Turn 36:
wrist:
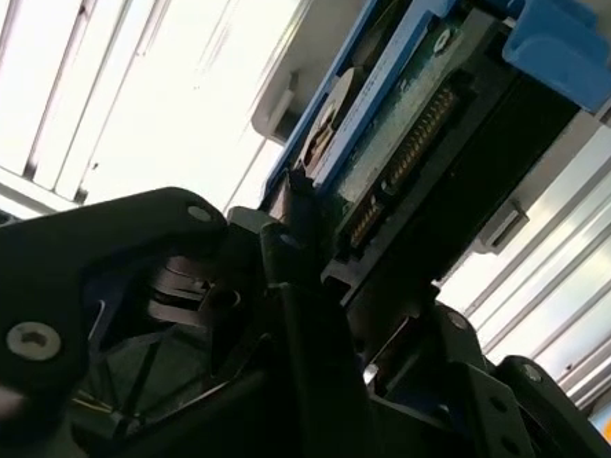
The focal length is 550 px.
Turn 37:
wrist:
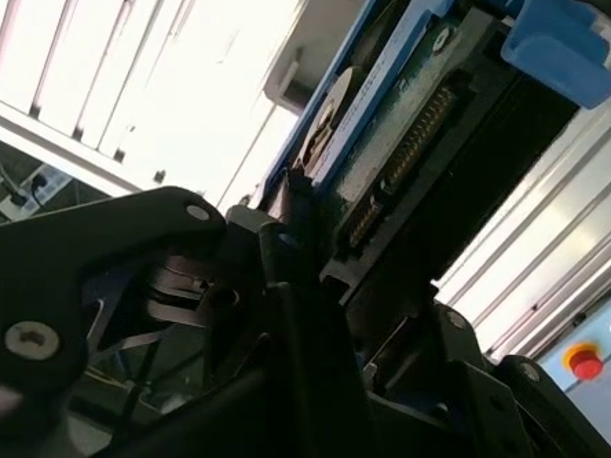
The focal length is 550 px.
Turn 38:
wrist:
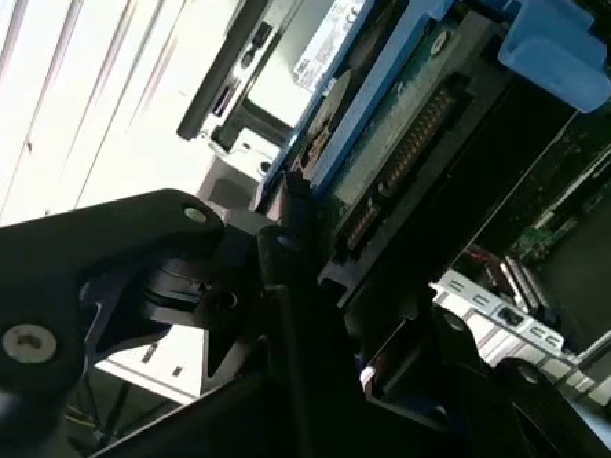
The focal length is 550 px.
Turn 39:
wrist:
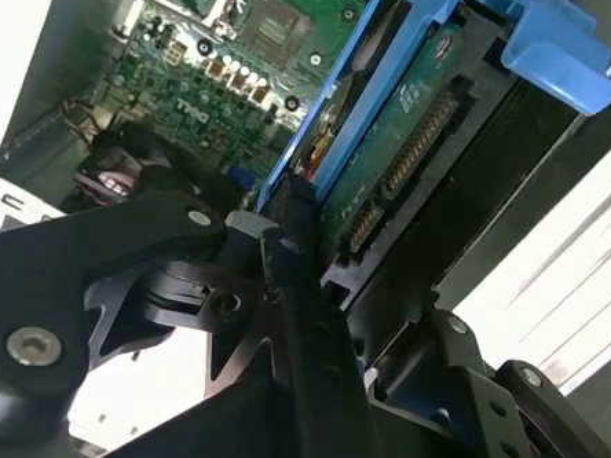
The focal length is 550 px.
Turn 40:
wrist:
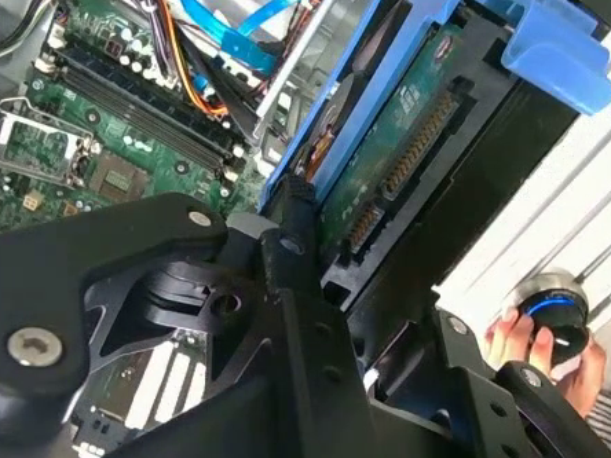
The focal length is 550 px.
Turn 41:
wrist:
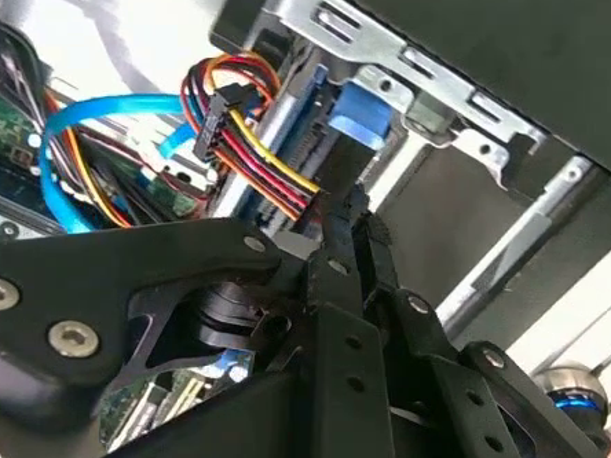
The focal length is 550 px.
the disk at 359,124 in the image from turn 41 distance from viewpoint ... 15.7 cm
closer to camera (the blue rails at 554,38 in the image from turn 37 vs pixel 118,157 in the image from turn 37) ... The blue rails at 554,38 in the image from turn 37
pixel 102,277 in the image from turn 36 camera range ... 8.7 cm
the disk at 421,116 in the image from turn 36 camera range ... 11.3 cm
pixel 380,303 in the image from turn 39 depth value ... 13.1 cm
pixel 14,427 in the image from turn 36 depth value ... 6.3 cm
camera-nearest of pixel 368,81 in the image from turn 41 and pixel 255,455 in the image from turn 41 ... Pixel 255,455 in the image from turn 41
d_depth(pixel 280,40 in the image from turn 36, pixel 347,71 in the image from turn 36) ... 16.7 cm
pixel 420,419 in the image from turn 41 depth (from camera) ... 9.1 cm
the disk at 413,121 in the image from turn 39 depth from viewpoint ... 12.0 cm
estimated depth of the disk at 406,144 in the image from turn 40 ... 11.6 cm
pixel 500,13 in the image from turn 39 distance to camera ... 11.4 cm
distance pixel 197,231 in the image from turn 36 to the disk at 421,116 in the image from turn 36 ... 5.1 cm
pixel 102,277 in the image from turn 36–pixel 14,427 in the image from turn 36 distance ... 2.9 cm
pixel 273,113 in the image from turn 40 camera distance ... 27.9 cm
